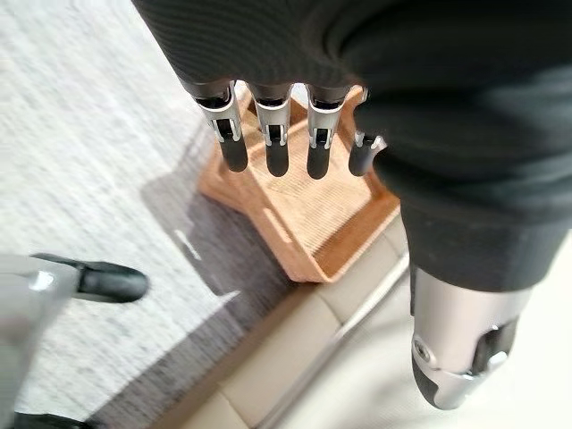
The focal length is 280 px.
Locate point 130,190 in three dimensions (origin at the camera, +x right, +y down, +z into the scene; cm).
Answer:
(-30.9, -7.9, 54.0)

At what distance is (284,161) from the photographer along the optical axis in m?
0.182

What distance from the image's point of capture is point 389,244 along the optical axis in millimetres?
595

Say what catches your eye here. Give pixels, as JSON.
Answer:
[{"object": "basket", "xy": [313, 214]}]

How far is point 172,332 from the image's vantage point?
0.551 m

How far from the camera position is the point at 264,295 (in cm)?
65.4

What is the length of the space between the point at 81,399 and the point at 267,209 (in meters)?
0.447

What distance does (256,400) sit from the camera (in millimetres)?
391

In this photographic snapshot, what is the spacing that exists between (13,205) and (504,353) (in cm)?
63.5

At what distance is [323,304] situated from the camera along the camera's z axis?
0.484m

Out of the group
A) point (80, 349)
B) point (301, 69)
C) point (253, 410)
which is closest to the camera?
point (301, 69)

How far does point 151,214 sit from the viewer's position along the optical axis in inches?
21.76

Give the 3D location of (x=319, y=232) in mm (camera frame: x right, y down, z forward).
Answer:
(61, 2, 620)

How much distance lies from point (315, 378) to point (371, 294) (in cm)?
18.5

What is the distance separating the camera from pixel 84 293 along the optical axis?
1.543 feet

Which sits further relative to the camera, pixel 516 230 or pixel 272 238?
pixel 272 238

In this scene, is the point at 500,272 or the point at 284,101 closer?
the point at 500,272
